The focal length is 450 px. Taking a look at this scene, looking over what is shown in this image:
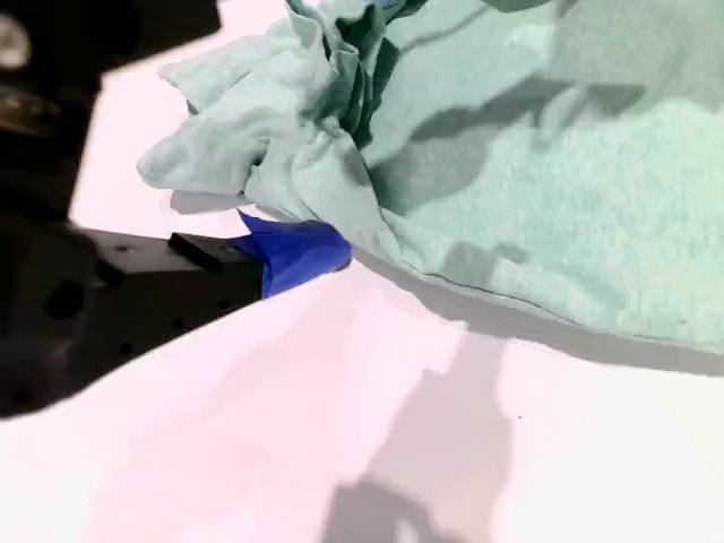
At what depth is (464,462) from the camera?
12.4 centimetres

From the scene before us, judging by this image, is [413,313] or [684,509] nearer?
[684,509]

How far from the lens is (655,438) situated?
10.1 centimetres

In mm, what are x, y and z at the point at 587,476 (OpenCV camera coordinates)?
(54, 48, 106)

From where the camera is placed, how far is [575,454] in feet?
0.357

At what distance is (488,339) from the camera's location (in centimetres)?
12.7

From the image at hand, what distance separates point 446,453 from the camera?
127mm

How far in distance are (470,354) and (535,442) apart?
29 mm

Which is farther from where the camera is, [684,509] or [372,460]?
[372,460]

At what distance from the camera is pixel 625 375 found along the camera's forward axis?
0.107 meters

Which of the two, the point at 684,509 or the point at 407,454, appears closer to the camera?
the point at 684,509

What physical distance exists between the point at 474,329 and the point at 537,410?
0.027 metres

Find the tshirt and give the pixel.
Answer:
(533, 192)

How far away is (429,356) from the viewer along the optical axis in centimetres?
13.6

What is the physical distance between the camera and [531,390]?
118mm

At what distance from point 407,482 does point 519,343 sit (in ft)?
0.174

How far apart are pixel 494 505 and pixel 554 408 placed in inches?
1.19

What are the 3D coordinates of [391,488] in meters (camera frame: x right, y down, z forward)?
(0.008, 0.063, 0.134)
